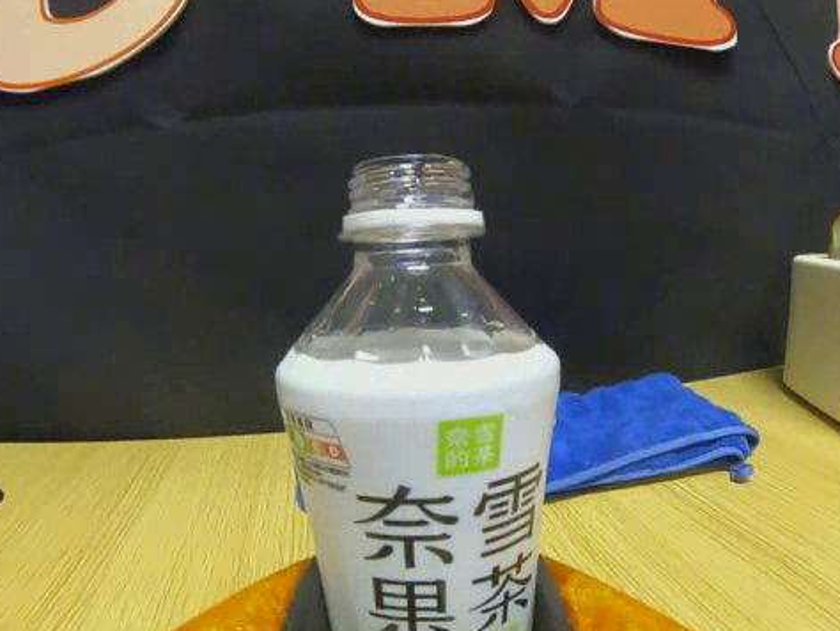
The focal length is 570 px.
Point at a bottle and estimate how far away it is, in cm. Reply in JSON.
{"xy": [415, 371], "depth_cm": 10.1}
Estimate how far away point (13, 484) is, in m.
0.369
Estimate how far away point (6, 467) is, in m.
0.400
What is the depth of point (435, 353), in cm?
10.5
